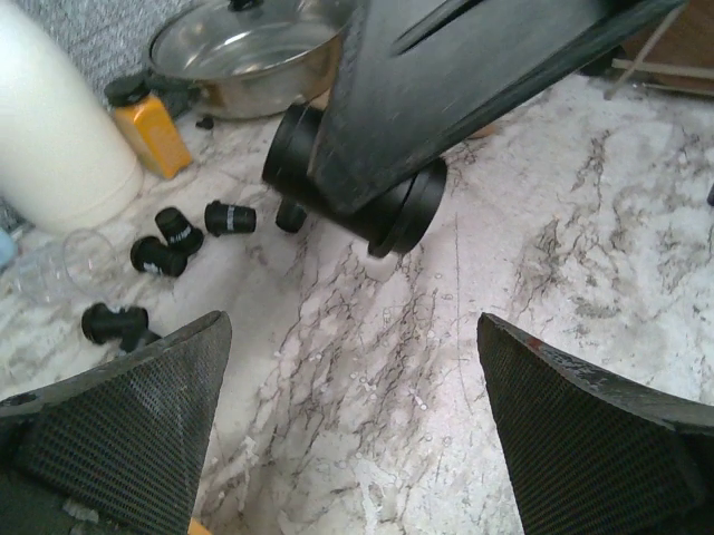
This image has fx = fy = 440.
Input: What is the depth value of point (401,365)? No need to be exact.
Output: 322 mm.
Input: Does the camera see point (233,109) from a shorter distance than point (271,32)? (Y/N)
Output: Y.
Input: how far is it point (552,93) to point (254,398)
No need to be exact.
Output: 456 mm.
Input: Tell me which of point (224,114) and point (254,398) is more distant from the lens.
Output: Point (224,114).
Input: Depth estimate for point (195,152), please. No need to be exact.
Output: 531 mm.
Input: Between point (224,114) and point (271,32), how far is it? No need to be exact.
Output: 177 mm.
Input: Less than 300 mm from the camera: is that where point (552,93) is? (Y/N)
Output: N.
